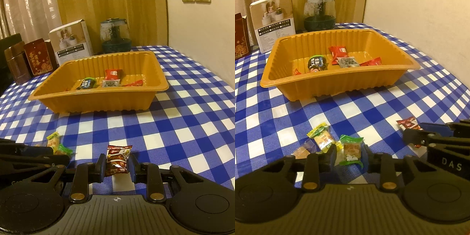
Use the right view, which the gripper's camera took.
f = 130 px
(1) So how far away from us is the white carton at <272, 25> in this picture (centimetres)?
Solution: Maybe 28.6cm.
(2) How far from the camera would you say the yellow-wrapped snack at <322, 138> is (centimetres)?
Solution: The camera is 17.4cm from the yellow-wrapped snack at <322, 138>.
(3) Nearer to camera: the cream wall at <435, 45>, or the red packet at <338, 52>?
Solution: The red packet is the nearer one.
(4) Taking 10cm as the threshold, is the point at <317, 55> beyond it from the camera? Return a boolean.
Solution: True
